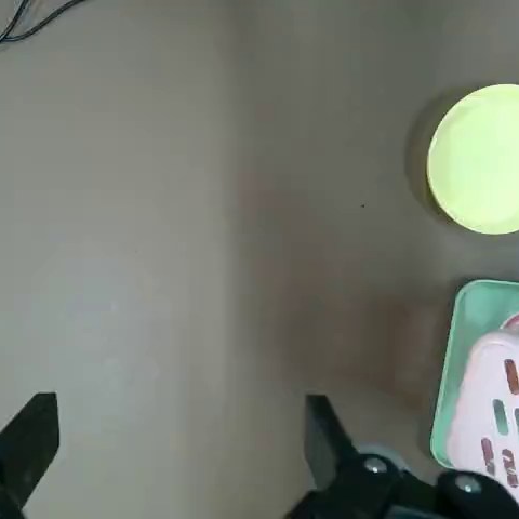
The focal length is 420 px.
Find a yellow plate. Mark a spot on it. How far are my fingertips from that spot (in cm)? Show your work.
Where the fingertips would meet: at (183, 401), depth ≈ 15.6 cm
Yellow plate: at (489, 156), depth ≈ 53.8 cm
Forward = object depth − fingertip depth = 53.8 − 15.6 = 38.2 cm
Right of the fingertips ≈ 37.4 cm
Down from the fingertips ≈ -19.2 cm
Total distance = √(forward² + right² + down²) = √(38.2² + 37.4² + (-19.2)²) = 56.8 cm
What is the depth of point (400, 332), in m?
0.564
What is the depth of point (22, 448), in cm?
11.3
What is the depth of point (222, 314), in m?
0.558
